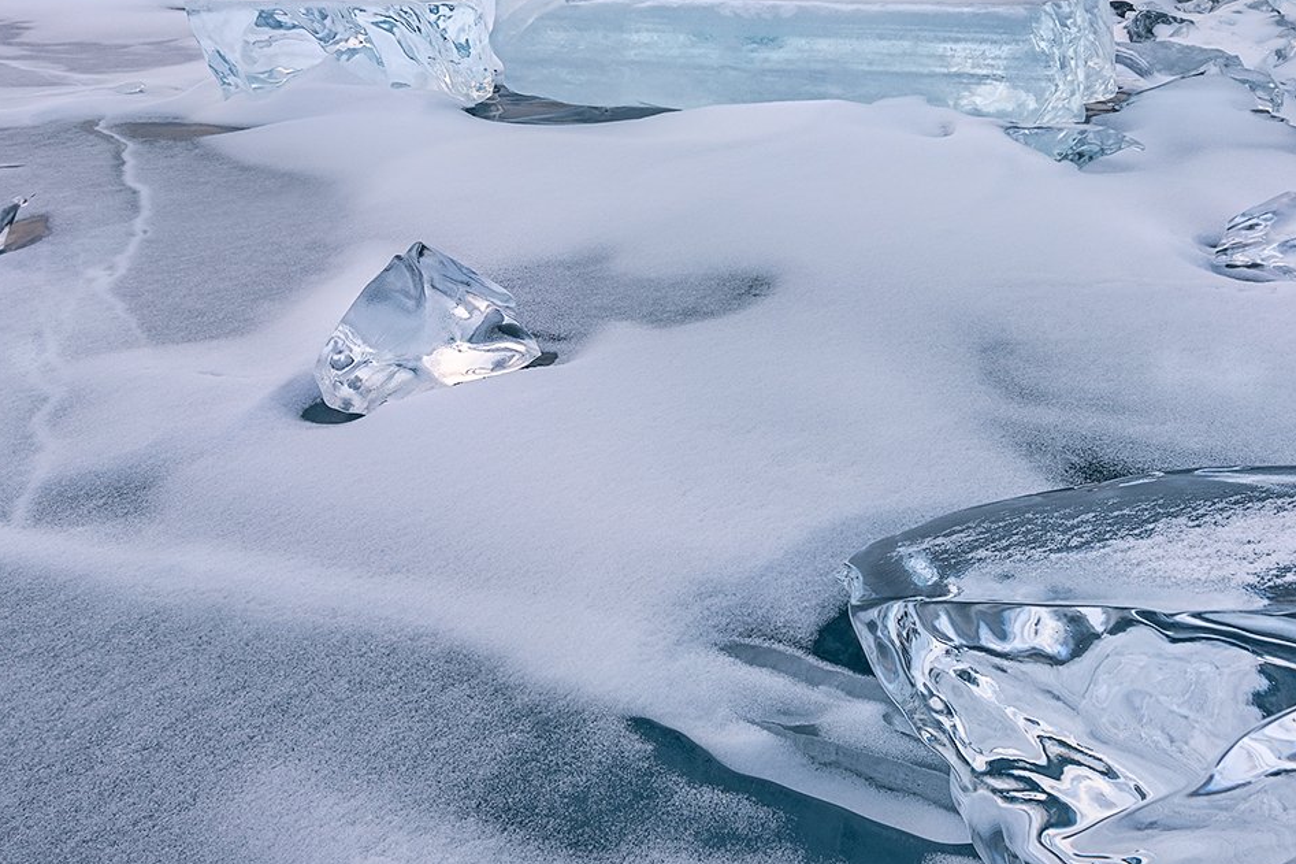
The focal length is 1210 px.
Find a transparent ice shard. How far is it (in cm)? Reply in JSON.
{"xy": [1174, 657], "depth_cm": 91.9}
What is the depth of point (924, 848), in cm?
99.3
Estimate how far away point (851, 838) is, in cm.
99.9
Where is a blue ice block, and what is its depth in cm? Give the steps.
Position in the image: (809, 43)
Edges: (494, 39), (1111, 51)
Span in the image = sqrt((1111 - 494)**2 + (51 - 39)**2) = 617 px
Actual span ~ 164.2 cm
Distance from the camera = focal length * actual span / span in the image = 1210 * 164.2 / 617 = 322.0 cm
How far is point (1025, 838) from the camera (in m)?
0.946
